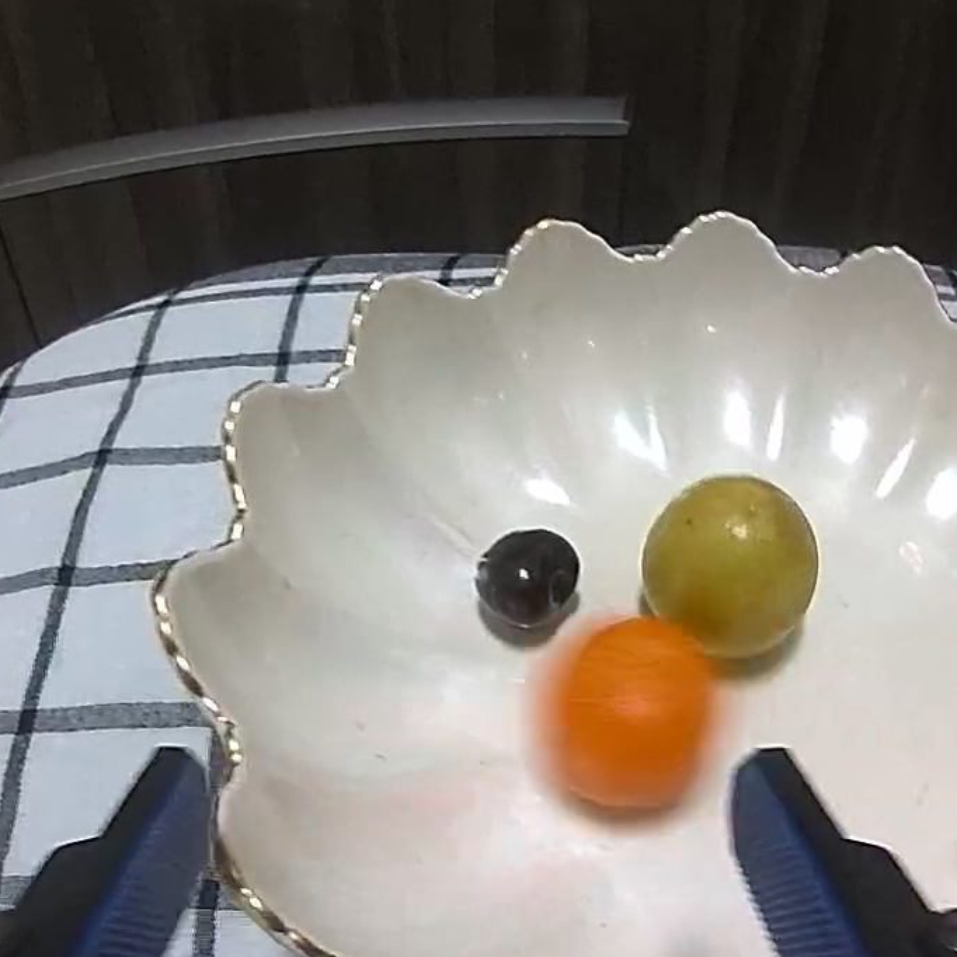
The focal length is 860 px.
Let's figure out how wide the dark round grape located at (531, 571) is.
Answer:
2.7 cm
